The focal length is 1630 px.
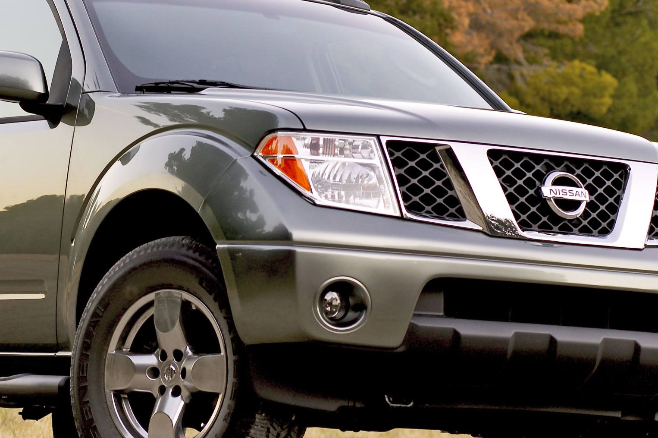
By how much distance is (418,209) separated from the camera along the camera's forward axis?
514 centimetres

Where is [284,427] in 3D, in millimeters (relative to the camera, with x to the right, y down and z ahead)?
(-141, 658, 5160)

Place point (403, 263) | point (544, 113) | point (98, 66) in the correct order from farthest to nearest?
point (544, 113)
point (98, 66)
point (403, 263)

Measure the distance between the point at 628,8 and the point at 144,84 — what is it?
5511 cm

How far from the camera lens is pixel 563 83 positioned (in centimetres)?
5017

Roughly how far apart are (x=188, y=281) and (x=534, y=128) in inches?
49.5

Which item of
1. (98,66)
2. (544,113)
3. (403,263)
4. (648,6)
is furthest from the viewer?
(648,6)

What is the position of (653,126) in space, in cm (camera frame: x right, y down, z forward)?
(1167, -335, 5961)

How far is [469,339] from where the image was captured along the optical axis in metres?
5.03

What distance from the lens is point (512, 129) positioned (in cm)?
540

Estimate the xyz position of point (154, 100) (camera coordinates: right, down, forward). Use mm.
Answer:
(-611, -415, 5685)

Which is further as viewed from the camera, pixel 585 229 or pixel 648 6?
pixel 648 6

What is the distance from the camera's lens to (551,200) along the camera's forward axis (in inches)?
211

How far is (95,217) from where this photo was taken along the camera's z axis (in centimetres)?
566

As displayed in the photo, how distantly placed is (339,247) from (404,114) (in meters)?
0.62

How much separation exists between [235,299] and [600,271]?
120cm

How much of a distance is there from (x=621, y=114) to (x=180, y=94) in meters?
52.4

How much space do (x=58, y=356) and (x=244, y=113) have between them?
1.30m

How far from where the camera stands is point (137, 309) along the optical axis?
5.44 m

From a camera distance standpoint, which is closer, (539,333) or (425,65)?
(539,333)

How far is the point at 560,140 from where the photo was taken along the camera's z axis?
5.49m

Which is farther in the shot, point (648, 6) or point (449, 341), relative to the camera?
point (648, 6)

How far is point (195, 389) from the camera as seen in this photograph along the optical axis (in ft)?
17.3
